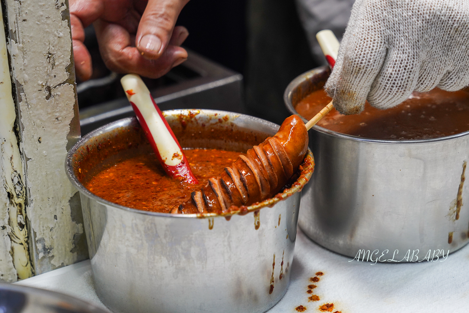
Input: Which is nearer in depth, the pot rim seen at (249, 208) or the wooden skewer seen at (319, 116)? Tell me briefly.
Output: Looks like the pot rim.
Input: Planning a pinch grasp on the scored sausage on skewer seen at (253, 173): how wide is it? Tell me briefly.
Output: Looks like 1.3 inches.
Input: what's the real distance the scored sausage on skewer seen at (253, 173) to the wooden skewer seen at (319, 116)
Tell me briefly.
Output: About 2.7 inches, straight-line.
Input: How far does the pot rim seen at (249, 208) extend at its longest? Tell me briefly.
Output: Maybe 6.0 inches.
